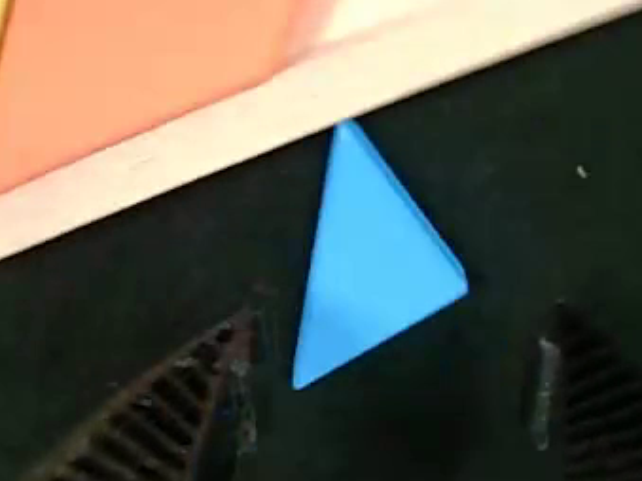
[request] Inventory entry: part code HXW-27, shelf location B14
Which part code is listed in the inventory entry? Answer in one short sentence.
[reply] The part code listed is HXW-27.
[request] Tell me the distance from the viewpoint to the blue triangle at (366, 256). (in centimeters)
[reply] 14.0 centimetres
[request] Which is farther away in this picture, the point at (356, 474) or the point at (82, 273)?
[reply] the point at (356, 474)
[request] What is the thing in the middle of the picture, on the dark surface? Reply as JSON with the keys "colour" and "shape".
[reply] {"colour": "blue", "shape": "triangle"}
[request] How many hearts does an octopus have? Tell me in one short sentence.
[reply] An octopus has three hearts.
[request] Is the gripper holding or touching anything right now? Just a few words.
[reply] Nothing, its jaws are open
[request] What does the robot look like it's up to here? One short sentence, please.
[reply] The gripper seems to be lining up to pick up a blue triangular piece.
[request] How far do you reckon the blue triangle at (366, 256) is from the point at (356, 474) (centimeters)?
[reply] 4.9 centimetres
